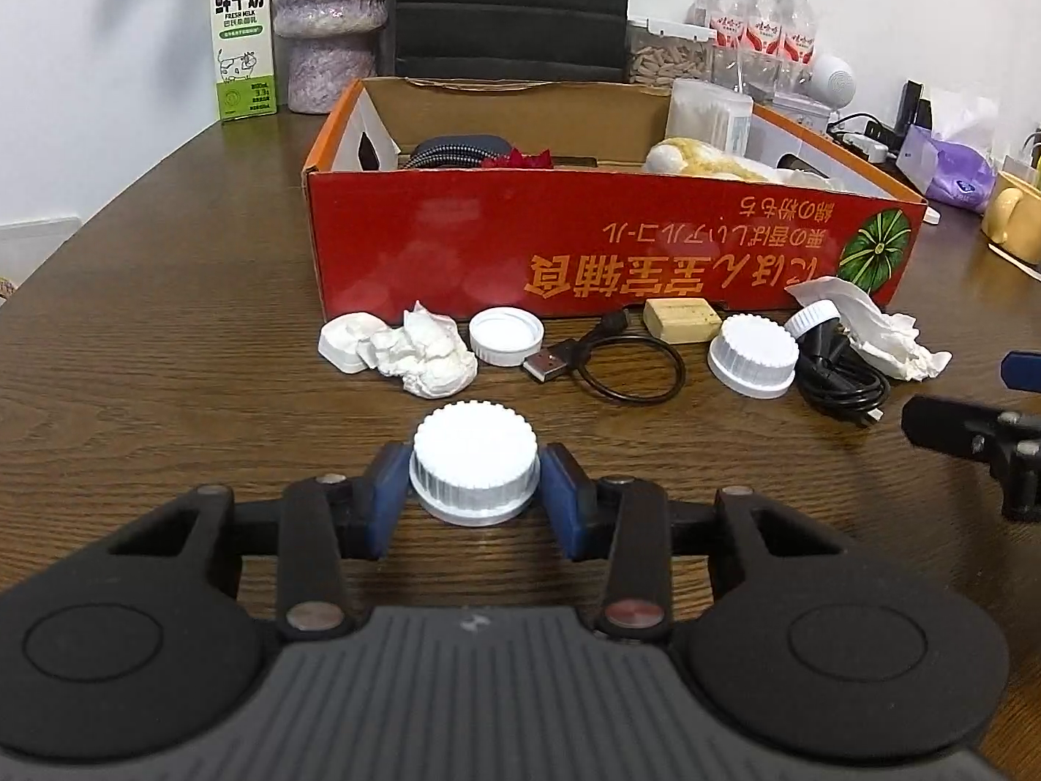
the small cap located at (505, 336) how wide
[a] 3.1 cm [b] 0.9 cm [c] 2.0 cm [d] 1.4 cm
a
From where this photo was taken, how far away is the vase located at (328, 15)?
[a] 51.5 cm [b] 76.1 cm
a
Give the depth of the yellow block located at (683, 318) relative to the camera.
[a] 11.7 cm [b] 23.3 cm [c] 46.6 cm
b
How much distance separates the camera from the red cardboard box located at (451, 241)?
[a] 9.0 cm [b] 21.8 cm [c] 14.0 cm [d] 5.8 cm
b
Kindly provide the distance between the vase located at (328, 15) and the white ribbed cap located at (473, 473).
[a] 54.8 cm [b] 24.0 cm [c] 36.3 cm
a
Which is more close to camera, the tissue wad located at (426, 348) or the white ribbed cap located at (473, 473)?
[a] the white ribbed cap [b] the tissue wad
a
